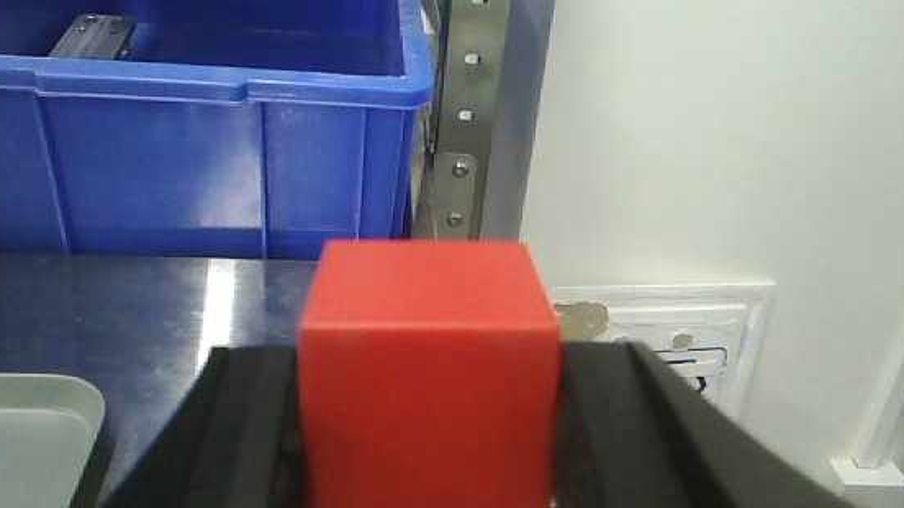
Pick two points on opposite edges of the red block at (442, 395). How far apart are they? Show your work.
True span ≈ 3.3 cm
Edge pixels: (300, 395), (555, 395)
Span in pixels = 555 - 300 = 255 px
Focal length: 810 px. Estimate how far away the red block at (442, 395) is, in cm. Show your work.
Distance from the camera = focal length · true span / span in pixels = 810 · 3.3 / 255 = 10.5 cm
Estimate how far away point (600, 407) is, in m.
0.101
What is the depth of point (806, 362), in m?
0.944
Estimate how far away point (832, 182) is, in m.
0.843
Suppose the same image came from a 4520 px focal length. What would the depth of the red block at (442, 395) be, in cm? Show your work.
Distance from the camera = focal length · true span / span in pixels = 4520 · 3.3 / 255 = 58.5 cm
